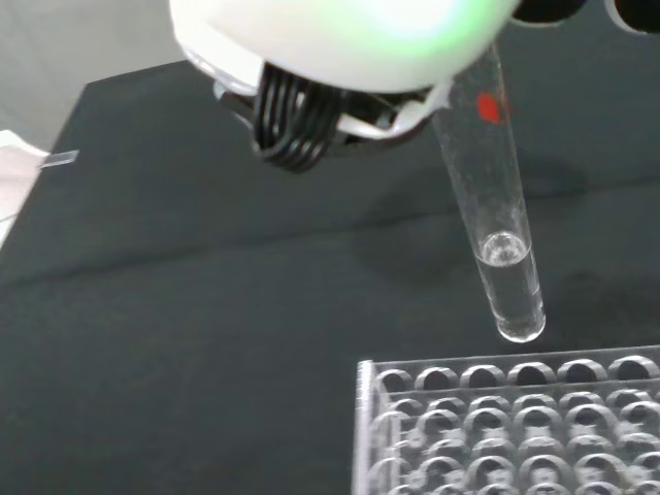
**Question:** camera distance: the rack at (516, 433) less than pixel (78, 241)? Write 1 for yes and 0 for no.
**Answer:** 1

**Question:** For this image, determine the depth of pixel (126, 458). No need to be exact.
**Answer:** 44 centimetres

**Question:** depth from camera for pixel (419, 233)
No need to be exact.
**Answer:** 50 centimetres

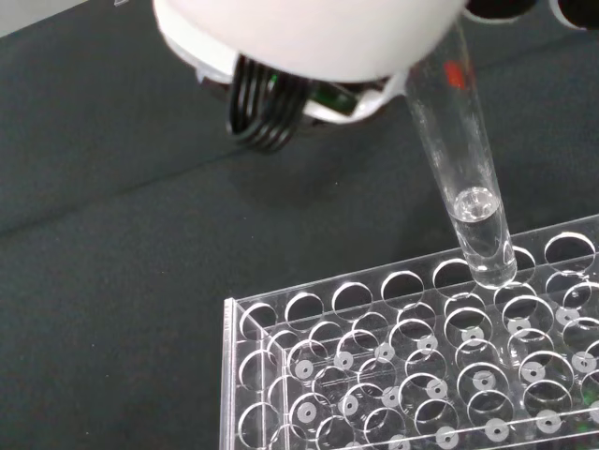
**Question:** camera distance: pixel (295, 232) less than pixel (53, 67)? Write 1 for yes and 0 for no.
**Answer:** 1

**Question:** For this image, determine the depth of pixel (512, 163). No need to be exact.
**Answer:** 36 centimetres

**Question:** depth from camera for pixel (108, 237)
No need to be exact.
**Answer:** 45 centimetres

